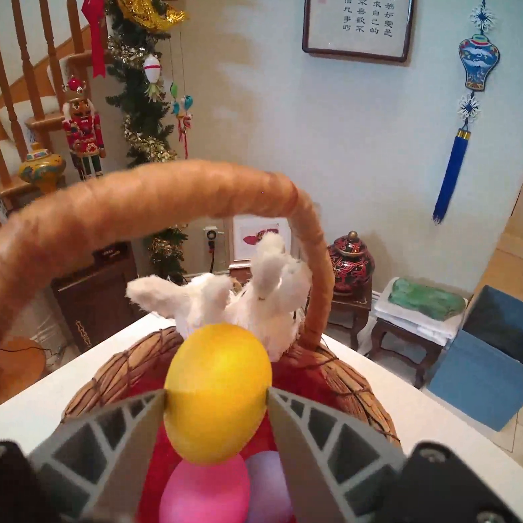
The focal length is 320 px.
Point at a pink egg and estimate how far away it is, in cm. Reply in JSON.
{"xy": [203, 504], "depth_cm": 13.4}
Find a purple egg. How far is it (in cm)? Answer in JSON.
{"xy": [266, 496], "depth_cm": 15.5}
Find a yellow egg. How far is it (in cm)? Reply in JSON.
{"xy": [217, 392], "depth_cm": 11.7}
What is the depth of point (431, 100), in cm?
94.6
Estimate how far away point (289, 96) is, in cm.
114.3
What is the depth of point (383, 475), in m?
0.07
